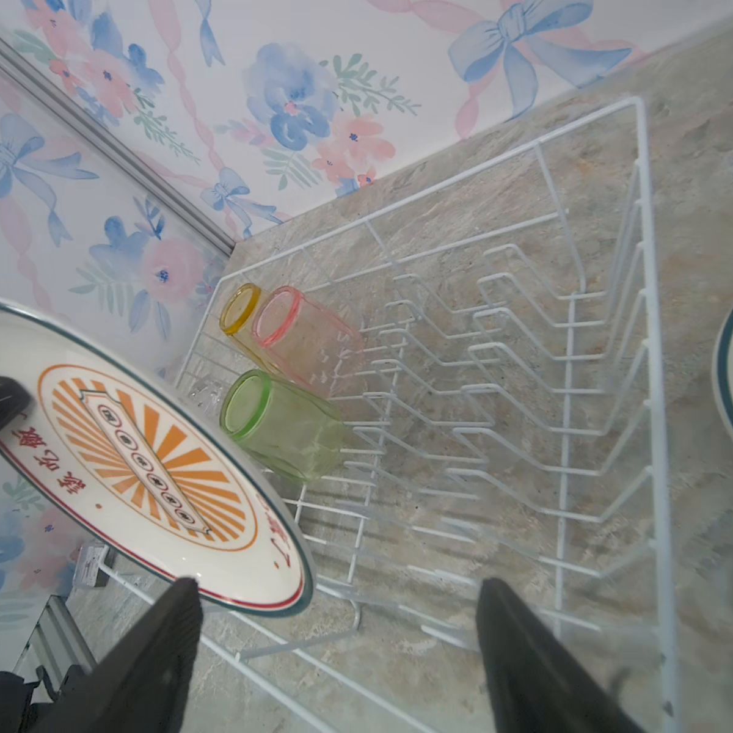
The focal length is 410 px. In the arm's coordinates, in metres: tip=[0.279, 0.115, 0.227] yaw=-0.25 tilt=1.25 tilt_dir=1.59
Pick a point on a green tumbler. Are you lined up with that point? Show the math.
Green tumbler: pixel (285, 426)
Where the gripper would land if it went straight down: (579, 671)
Error right in the picture ≈ -0.154 m
Error up in the picture ≈ 0.164 m
Picture right, in the arm's axes = (cos(yaw), sin(yaw)) = (cos(-0.25), sin(-0.25)) = (0.969, -0.247)
Picture up, in the arm's axes = (-sin(yaw), cos(yaw)) = (0.247, 0.969)
Move = error right · picture right + error up · picture up = -0.154 · (0.969, -0.247) + 0.164 · (0.247, 0.969) = (-0.109, 0.197) m
New position = tip + move = (0.279, 0.115) + (-0.109, 0.197) = (0.170, 0.312) m
Distance to move = √((-0.109)² + 0.197²) = 0.225 m
Lined up (within 0.02 m)? 0.225 ≥ 0.02, so no
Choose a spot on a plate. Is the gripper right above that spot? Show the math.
Plate: pixel (143, 471)
Where the gripper would land if it went straight down: (579, 671)
Error right in the picture ≈ -0.108 m
Error up in the picture ≈ 0.062 m
Picture right, in the arm's axes = (cos(yaw), sin(yaw)) = (cos(-0.25), sin(-0.25)) = (0.969, -0.247)
Picture up, in the arm's axes = (-sin(yaw), cos(yaw)) = (0.247, 0.969)
Move = error right · picture right + error up · picture up = -0.108 · (0.969, -0.247) + 0.062 · (0.247, 0.969) = (-0.089, 0.087) m
New position = tip + move = (0.279, 0.115) + (-0.089, 0.087) = (0.190, 0.202) m
Distance to move = √((-0.089)² + 0.087²) = 0.124 m
Lined up (within 0.02 m)? 0.124 ≥ 0.02, so no
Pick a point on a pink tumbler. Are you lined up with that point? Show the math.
Pink tumbler: pixel (305, 339)
Where the gripper would land if it went straight down: (579, 671)
Error right in the picture ≈ -0.133 m
Error up in the picture ≈ 0.243 m
Picture right, in the arm's axes = (cos(yaw), sin(yaw)) = (cos(-0.25), sin(-0.25)) = (0.969, -0.247)
Picture up, in the arm's axes = (-sin(yaw), cos(yaw)) = (0.247, 0.969)
Move = error right · picture right + error up · picture up = -0.133 · (0.969, -0.247) + 0.243 · (0.247, 0.969) = (-0.069, 0.268) m
New position = tip + move = (0.279, 0.115) + (-0.069, 0.268) = (0.210, 0.383) m
Distance to move = √((-0.069)² + 0.268²) = 0.277 m
Lined up (within 0.02 m)? 0.277 ≥ 0.02, so no
